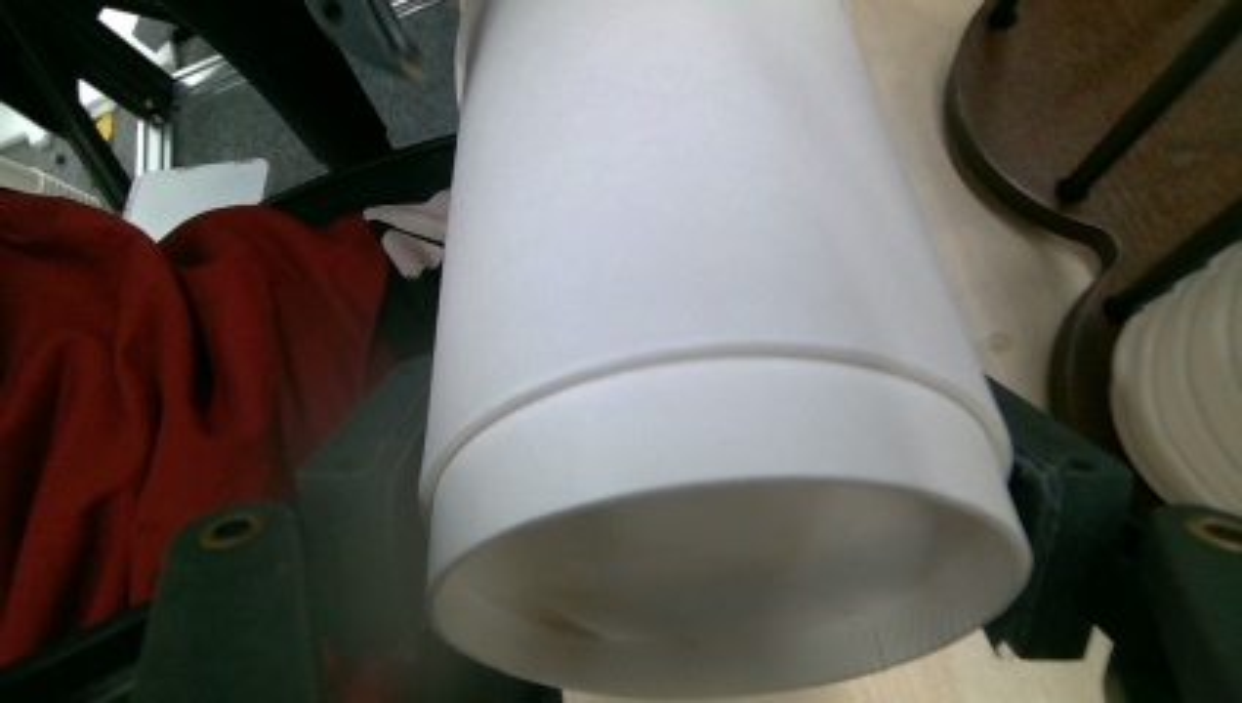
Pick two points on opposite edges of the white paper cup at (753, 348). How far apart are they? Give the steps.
Real span ≈ 5.7 cm
Edges: (434, 348), (973, 348)
Span in pixels = 973 - 434 = 539 px
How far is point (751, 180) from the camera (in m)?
0.063
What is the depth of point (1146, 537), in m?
0.063
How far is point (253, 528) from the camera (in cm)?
6.3
